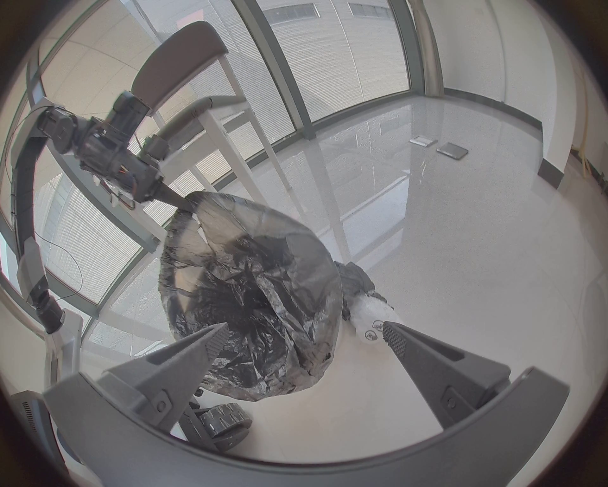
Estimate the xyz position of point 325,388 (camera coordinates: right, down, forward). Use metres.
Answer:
(0.045, 0.304, 0.274)

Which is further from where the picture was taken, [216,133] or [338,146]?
[338,146]

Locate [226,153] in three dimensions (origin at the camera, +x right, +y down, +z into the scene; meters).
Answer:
(-0.145, -0.166, 0.264)

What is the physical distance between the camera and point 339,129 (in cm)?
101.4

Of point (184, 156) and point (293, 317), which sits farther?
point (184, 156)

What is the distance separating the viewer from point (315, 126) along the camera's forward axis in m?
1.073

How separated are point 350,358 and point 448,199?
547 mm

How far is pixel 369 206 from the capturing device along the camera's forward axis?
0.519 m

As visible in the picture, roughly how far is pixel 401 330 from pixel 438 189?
60.5cm

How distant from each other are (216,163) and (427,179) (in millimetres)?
1243

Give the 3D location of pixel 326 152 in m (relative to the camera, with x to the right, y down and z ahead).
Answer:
(0.129, -0.513, 0.849)

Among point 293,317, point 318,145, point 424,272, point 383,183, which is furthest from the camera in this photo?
point 318,145

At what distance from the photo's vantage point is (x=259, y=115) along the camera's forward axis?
94.1cm

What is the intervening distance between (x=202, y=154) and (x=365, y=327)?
438mm

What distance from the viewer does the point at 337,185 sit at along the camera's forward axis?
64.1cm

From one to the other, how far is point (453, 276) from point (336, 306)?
35.2 cm

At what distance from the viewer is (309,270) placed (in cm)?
15.7

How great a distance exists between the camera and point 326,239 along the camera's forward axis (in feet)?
1.659

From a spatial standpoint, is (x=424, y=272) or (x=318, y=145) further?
(x=318, y=145)

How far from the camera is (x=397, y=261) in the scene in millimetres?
381

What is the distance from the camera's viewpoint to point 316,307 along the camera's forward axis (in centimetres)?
15.5

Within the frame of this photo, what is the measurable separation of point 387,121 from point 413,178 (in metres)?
0.717

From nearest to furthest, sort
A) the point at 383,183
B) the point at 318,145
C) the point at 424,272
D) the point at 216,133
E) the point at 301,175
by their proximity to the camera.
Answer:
the point at 216,133 < the point at 424,272 < the point at 383,183 < the point at 301,175 < the point at 318,145
